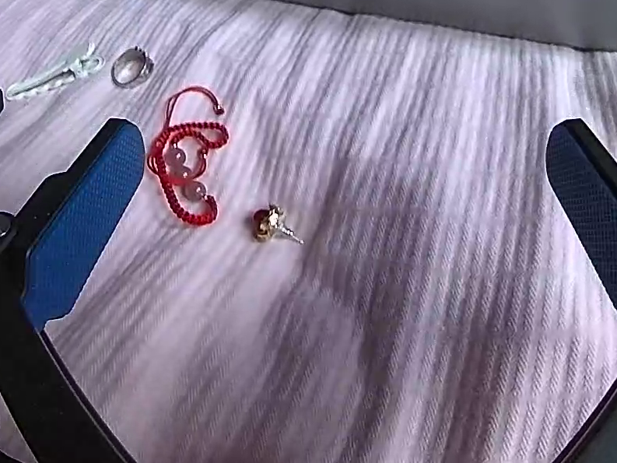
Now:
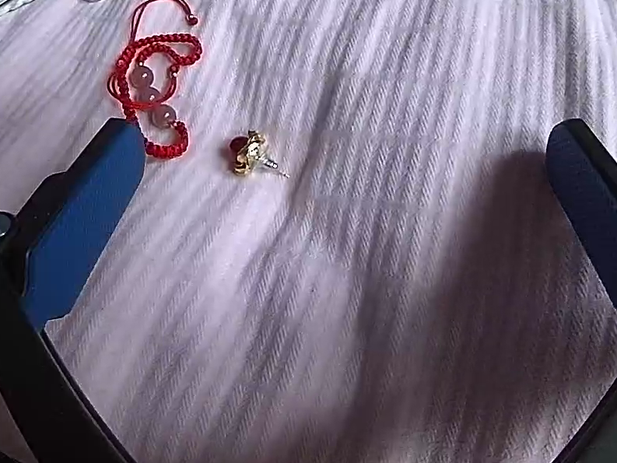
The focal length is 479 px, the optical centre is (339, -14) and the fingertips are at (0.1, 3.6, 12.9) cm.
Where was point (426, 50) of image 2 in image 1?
[419, 139]
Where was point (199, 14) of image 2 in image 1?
[225, 105]
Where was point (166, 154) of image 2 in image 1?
[198, 221]
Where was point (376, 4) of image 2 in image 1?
[377, 100]
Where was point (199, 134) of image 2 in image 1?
[226, 206]
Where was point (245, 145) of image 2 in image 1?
[267, 216]
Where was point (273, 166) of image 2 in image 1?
[289, 234]
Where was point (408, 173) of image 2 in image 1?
[402, 238]
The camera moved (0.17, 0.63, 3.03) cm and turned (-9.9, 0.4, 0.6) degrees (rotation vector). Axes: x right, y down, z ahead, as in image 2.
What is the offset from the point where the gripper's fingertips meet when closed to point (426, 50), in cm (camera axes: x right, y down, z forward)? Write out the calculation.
In image 1: (419, 139)
Lens distortion: too large to triangulate
Depth ≈ 14.1 cm
Right of the camera = (x - centre x) × depth / focal length = (426 - 339) × 14.1 / 479 = 2.6 cm
Down from the camera = (y - centre y) × depth / focal length = (50 - (-14)) × 14.1 / 479 = 1.9 cm
Offset = (right, down, depth) - fingertips = (2.6, 1.9, 14.1) - (0.1, 3.6, 12.9) = (2.5, -1.7, 1.2) cm
Is that point where the fingertips would close? no
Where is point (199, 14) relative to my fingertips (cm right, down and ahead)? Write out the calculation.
In image 1: (225, 105)
Lens distortion: small
Corrected for the turn = (225, 105) rotated by (9.9, -0.4, -0.6) degrees = (225, 21)
Disparity in x = 225 - 199 = 26 px
Pixels from centre = 225 - 339 = -114 px
Depth = (focal length × move right - pixels from centre × move ahead) / disparity = (479 × 0.17 - (-114) × 3.03) / 26 = (81.43 - (-345.42)) / 26 = 426.85 / 26 = 16.4 cm
Right of the camera ≈ -5.0 cm
Down from the camera ≈ 1.0 cm
Offset = (right, down, depth) - fingertips = (-5.0, 1.0, 16.4) - (0.1, 3.6, 12.9) = (-5.1, -2.6, 3.5) cm
Is that point where the fingertips would close? no
